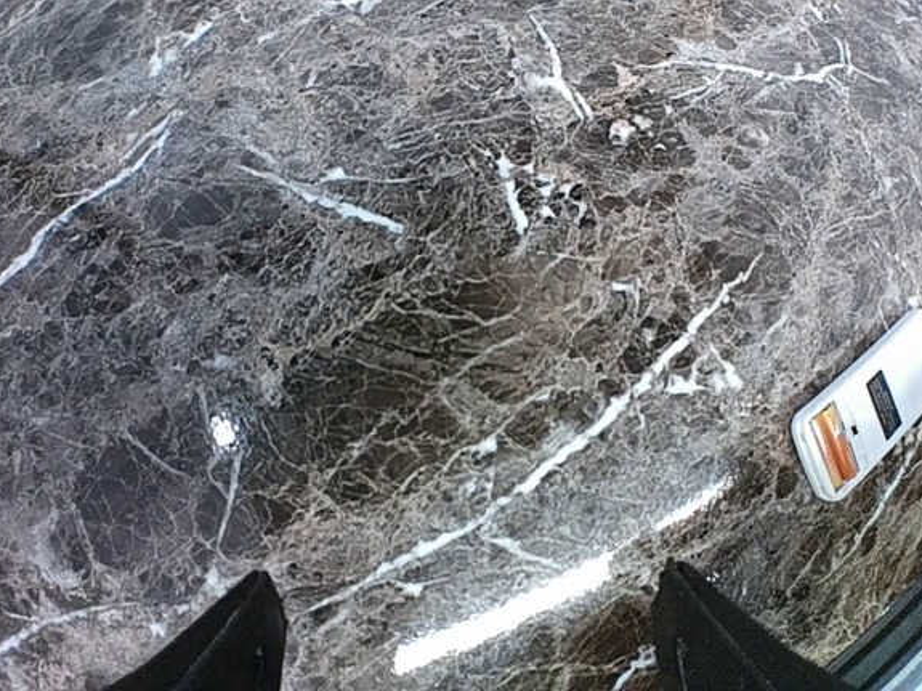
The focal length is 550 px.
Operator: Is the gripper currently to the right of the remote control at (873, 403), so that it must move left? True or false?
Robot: False.
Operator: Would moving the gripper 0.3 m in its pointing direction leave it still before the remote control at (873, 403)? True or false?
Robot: False.
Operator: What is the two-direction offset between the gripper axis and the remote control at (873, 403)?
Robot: 0.219 m to the right and 0.055 m down.
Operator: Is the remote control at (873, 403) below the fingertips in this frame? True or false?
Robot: False.
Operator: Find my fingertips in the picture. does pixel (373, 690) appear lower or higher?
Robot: Lower.
